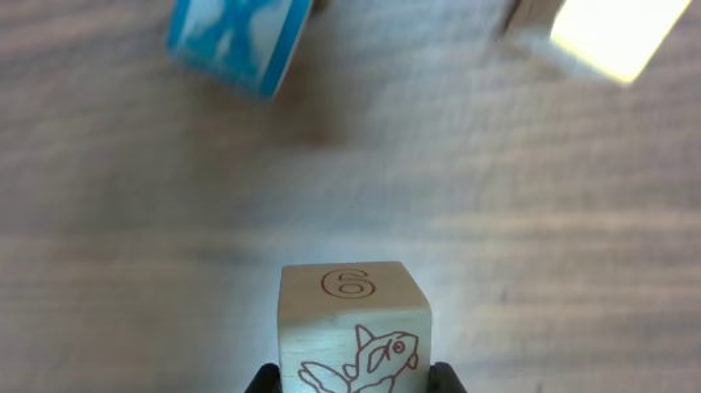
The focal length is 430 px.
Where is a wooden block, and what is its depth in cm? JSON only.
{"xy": [353, 306], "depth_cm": 8.6}
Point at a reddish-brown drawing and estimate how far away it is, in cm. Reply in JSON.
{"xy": [386, 355], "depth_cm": 8.6}
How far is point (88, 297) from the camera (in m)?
0.171
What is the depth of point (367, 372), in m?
0.086
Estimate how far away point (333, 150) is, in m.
0.151
